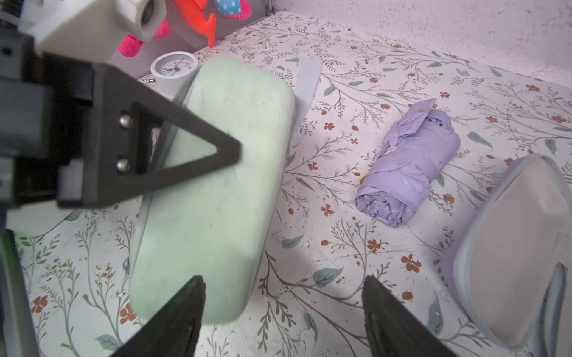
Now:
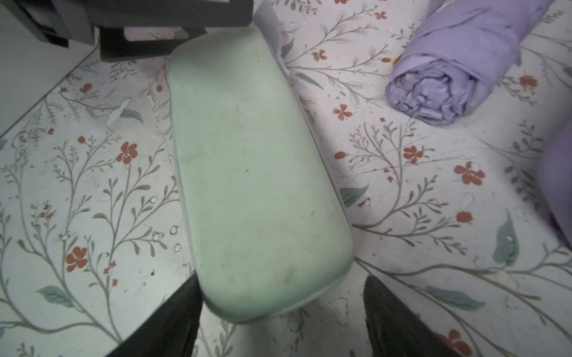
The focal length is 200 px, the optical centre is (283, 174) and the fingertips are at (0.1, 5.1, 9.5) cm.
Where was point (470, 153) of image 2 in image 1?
[411, 247]
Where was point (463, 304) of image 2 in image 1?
out of view
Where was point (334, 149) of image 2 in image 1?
[321, 237]
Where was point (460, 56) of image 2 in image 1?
[393, 191]
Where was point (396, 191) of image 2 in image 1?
[362, 273]
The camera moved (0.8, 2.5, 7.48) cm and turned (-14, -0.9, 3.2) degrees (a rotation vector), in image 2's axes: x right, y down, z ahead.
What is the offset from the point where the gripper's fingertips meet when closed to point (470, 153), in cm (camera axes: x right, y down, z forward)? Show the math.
Same point in image 1: (411, 247)
Lens distortion: small
Without the rotation = (411, 247) rotated by (14, 0.9, -3.2) degrees = (411, 189)
Parallax in x = 411 − 470 = -59 px
Pixels from centre = 411 − 283 = 128 px
Depth = (focal length × move right − pixels from centre × move ahead) ÷ parallax = (200 × 0.8 − 128 × 7.48) ÷ (-59) = (160 − 957.44) ÷ (-59) = -797.44 ÷ (-59) = 13.5 cm
Right of the camera = (x − centre x) × depth ÷ focal length = (470 − 283) × 13.5 ÷ 200 = 12.6 cm
Down from the camera = (y − centre y) × depth ÷ focal length = (153 − 174) × 13.5 ÷ 200 = -1.4 cm
From the fingertips = (right, down, depth) − fingertips = (12.6, -1.4, 13.5) − (0.1, 5.1, 9.5) = (12.5, -6.5, 4.0) cm
Between the fingers? no
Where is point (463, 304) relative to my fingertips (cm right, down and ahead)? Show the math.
Same point in image 1: out of view, so can't triangulate
Depth ≈ 10.9 cm
Right of the camera ≈ 9.9 cm
Down from the camera ≈ 6.6 cm
From the fingertips = (right, down, depth) − fingertips = (9.9, 6.6, 10.9) − (0.1, 5.1, 9.5) = (9.8, 1.5, 1.4) cm
Between the fingers? no
